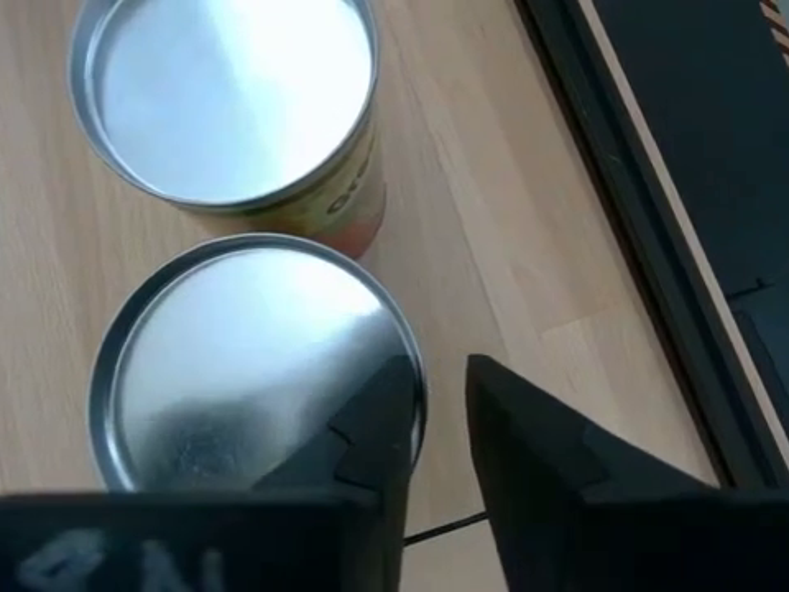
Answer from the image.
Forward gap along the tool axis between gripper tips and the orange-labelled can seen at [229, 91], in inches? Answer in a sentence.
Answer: Measured along the approach axis, the fingertips are short of the orange-labelled can seen at [229, 91] by 0.8 in.
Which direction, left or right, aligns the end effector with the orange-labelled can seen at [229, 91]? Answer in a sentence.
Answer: With the gripper as reference, the orange-labelled can seen at [229, 91] sits to the left.
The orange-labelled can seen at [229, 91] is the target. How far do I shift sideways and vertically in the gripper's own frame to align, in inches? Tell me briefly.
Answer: You'd move 1.7 in to the left and 2.2 in up.
